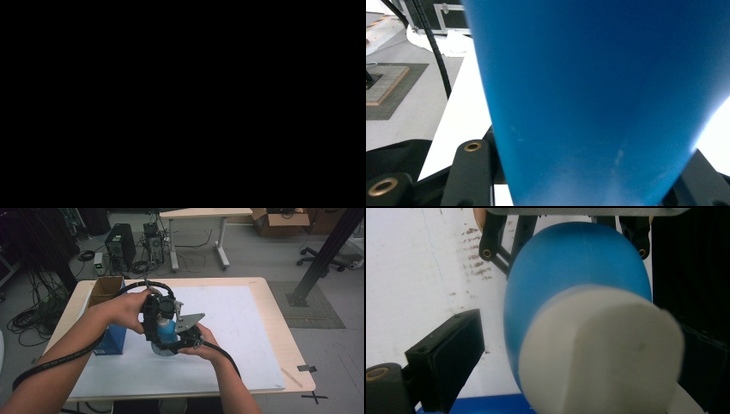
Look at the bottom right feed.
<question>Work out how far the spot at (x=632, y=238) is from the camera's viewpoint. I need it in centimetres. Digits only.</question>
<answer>9.3</answer>
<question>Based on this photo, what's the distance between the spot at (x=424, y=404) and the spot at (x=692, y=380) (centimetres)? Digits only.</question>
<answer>11.7</answer>
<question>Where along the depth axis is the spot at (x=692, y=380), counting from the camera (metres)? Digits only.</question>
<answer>0.085</answer>
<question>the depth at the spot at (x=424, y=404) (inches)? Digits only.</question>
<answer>2.9</answer>
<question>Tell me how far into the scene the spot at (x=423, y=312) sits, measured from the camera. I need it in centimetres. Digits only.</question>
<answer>28.8</answer>
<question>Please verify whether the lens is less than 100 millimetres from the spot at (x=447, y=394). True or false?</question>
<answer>True</answer>
